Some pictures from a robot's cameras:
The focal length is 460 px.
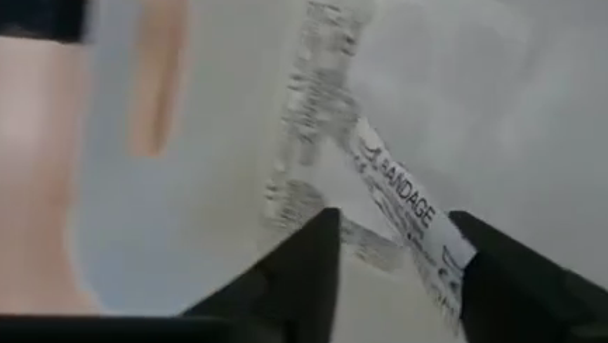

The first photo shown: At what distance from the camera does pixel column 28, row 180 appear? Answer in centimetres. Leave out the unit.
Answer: 28.9
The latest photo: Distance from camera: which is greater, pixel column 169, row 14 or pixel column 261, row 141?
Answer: pixel column 169, row 14
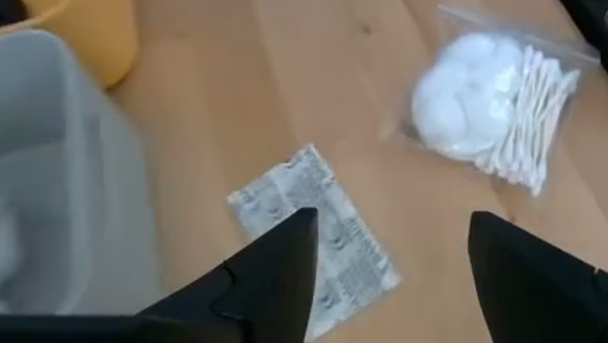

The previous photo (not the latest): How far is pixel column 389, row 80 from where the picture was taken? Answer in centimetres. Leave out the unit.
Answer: 15.9
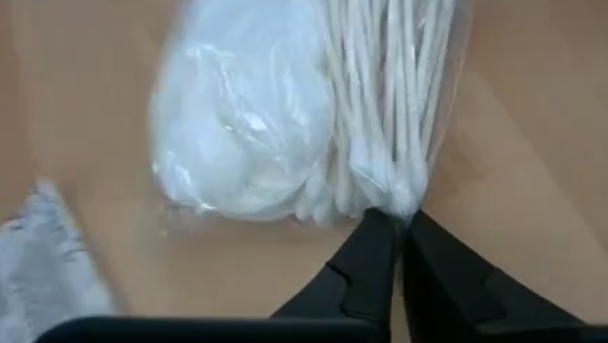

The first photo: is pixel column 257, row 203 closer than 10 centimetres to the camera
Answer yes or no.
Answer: no
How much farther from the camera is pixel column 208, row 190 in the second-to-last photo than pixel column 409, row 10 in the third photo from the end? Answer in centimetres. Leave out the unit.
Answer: 11.0
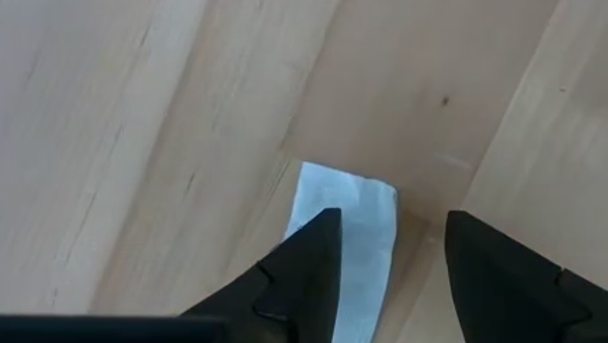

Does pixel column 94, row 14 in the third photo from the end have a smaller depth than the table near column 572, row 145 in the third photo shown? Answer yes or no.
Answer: no
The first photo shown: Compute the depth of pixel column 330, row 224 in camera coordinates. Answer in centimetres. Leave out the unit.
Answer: 9.6
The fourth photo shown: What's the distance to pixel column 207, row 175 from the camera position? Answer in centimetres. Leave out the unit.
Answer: 12.3
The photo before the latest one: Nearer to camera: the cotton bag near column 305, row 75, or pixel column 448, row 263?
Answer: pixel column 448, row 263
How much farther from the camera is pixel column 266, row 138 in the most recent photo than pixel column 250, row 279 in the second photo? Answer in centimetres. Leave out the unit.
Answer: 4.8
